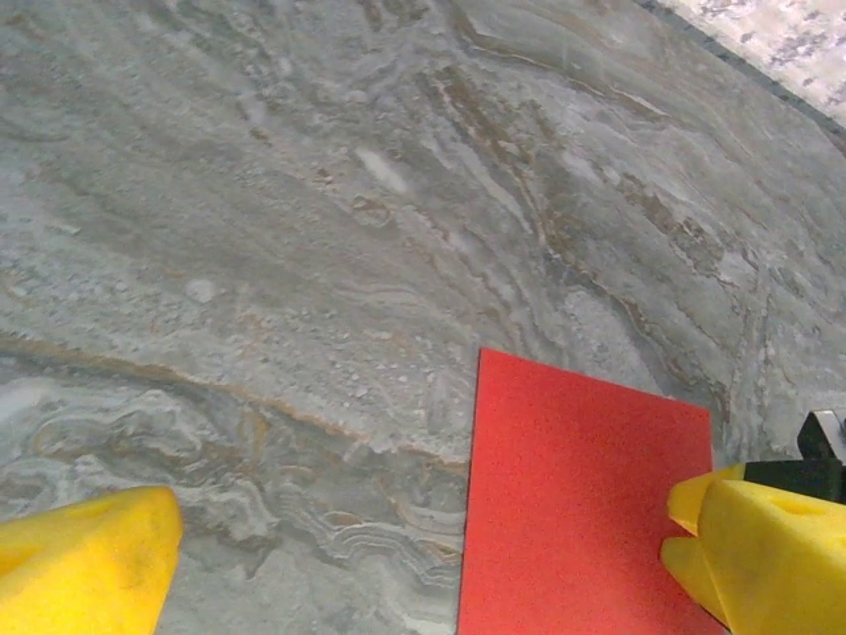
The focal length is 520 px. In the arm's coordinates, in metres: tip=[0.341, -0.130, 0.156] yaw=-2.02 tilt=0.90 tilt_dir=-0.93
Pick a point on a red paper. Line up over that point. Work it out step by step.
Red paper: at (579, 457)
Spot straight below the gripper: (261, 500)
Error right in the picture: about 0.176 m
Error up in the picture: about 0.022 m
Picture right, in the arm's axes = (cos(yaw), sin(yaw)) = (cos(-2.02), sin(-2.02)) = (-0.434, -0.901)
Picture up, in the arm's axes = (-sin(yaw), cos(yaw)) = (0.901, -0.434)
Move = error right * picture right + error up * picture up = 0.176 * (-0.434, -0.901) + 0.022 * (0.901, -0.434) = (-0.057, -0.168) m
New position = tip + move = (0.341, -0.130) + (-0.057, -0.168) = (0.284, -0.298) m
Length of the move = sqrt((-0.057)^2 + (-0.168)^2) = 0.177 m
Lined up already (within 0.02 m)? 0.177 >= 0.02, so no
